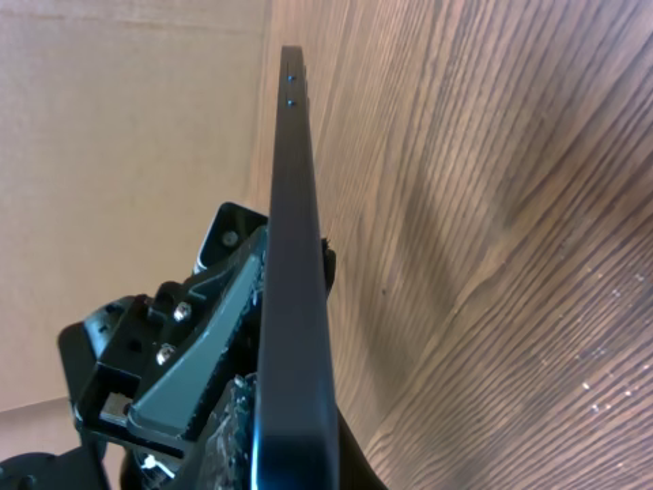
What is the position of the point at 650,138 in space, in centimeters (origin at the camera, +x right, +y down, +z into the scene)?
(13.4, -4.4, 19.3)

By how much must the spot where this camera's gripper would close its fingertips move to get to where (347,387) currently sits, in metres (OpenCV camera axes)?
(0.029, 0.113, 0.366)

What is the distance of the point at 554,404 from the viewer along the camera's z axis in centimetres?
25.4

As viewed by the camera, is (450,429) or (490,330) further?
(450,429)

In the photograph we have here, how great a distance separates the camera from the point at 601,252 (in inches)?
8.56

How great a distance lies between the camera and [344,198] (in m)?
0.408

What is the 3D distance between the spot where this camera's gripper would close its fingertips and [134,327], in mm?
122

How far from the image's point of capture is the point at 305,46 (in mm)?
426

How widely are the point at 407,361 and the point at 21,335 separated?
60.1cm

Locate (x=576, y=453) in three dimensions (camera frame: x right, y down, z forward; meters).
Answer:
(0.133, 0.112, 0.247)

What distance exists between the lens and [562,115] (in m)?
0.223

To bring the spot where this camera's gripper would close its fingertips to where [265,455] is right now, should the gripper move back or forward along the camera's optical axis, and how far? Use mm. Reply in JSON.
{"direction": "back", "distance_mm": 41}

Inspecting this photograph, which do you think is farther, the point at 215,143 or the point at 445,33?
the point at 215,143

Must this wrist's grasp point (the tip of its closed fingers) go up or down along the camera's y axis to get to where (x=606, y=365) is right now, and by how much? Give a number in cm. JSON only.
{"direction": "down", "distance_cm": 2.4}

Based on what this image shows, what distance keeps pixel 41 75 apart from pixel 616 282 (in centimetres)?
51.0

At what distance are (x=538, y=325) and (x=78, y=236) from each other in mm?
552

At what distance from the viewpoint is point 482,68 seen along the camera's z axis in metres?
0.258

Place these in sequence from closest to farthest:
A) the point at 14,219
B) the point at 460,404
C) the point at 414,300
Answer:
the point at 460,404
the point at 414,300
the point at 14,219

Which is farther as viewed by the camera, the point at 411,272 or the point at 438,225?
the point at 411,272

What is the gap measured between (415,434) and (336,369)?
0.410ft

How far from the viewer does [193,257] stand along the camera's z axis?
68.8cm

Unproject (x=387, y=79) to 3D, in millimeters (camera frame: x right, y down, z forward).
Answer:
(44, -122, 330)

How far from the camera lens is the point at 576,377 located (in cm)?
24.0

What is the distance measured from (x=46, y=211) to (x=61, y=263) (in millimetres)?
92

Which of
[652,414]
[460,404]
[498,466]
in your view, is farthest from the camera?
[460,404]

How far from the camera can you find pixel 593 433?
0.775ft

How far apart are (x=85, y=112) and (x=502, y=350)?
47.1 centimetres
